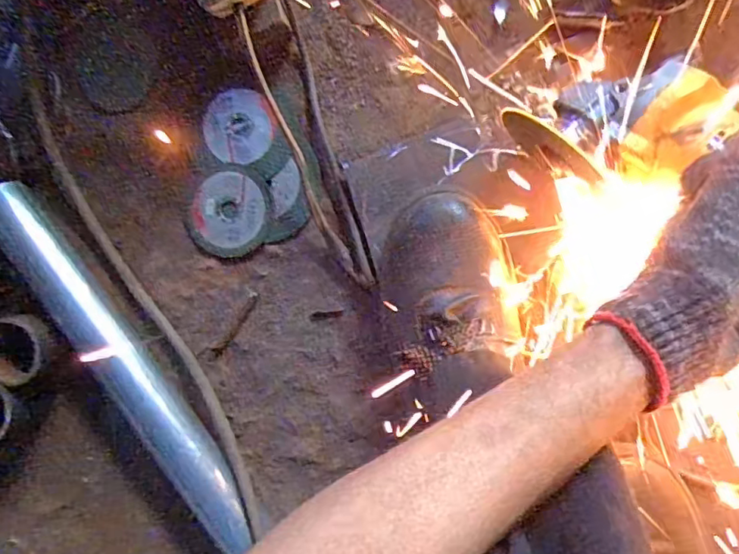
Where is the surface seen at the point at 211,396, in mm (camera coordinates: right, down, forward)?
(-145, 110, 519)

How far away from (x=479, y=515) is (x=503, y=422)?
1.53 inches

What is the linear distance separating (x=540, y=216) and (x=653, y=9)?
0.186 m

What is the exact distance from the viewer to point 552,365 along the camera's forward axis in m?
0.253

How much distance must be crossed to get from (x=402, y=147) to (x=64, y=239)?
0.325 metres

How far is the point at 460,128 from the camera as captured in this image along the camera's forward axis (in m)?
0.473

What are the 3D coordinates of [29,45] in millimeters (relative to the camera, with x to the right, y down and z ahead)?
(-311, -212, 519)

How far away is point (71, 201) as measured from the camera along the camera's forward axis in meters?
0.536

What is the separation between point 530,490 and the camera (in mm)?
236

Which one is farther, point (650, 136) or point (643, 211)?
point (643, 211)

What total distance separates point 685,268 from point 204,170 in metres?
0.408

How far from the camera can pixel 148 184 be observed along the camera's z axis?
0.535 metres

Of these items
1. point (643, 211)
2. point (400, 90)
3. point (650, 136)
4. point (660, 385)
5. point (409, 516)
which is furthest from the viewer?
point (400, 90)

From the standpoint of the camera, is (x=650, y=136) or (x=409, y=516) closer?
(x=409, y=516)

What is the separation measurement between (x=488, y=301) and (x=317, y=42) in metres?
0.280

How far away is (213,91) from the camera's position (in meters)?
0.513

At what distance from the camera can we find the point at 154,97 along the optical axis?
522mm

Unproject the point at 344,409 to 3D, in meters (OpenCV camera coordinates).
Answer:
(-0.023, 0.119, 0.509)

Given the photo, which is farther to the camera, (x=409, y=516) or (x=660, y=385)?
(x=660, y=385)

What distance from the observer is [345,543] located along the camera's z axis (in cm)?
20.6

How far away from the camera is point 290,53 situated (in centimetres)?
49.8

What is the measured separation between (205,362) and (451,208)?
271 millimetres

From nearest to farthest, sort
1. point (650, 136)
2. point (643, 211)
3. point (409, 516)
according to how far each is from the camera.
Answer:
point (409, 516) < point (650, 136) < point (643, 211)
